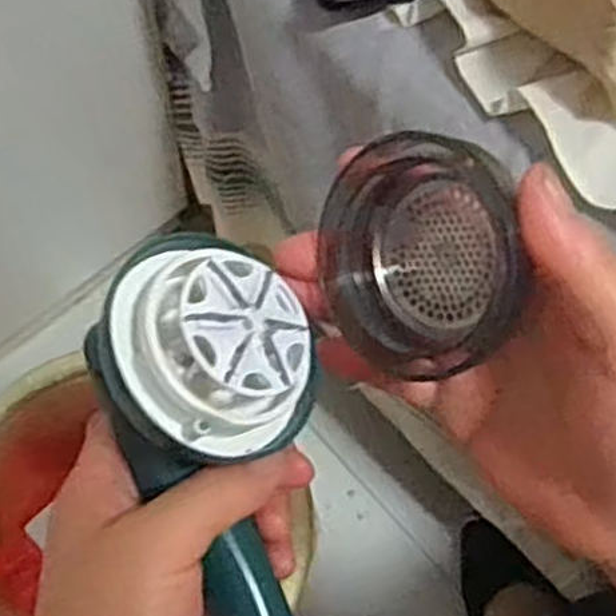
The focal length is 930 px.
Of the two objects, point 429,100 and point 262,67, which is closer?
point 429,100

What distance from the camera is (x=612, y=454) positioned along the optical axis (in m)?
0.27

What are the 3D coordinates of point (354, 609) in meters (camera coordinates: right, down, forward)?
(0.039, 0.254, 0.774)

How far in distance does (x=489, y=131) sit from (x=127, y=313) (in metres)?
0.26

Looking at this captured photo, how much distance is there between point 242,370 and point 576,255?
0.325 feet

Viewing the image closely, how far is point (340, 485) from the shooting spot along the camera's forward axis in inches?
31.46

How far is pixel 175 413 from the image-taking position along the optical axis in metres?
0.28

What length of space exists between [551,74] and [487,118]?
38 mm

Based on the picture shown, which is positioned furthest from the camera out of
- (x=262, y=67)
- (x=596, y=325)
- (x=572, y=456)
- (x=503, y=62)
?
(x=262, y=67)

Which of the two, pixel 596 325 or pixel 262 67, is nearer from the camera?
pixel 596 325

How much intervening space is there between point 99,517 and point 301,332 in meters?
0.09

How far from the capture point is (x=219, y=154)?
69.1cm

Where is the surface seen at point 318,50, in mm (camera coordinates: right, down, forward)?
(6, -138, 509)

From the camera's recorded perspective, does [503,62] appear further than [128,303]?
Yes

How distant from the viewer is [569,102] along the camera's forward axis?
46.1 cm

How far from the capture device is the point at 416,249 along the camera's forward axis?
307 mm

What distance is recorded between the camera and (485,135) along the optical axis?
1.545 feet

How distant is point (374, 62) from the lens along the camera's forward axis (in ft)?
1.61

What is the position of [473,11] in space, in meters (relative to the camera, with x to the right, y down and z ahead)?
(0.080, -0.143, 0.461)

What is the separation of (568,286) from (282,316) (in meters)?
0.09

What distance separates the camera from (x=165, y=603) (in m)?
0.26

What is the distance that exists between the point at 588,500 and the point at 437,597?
52.1 cm

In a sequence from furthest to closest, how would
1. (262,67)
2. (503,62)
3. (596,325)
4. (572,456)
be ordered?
(262,67) → (503,62) → (572,456) → (596,325)
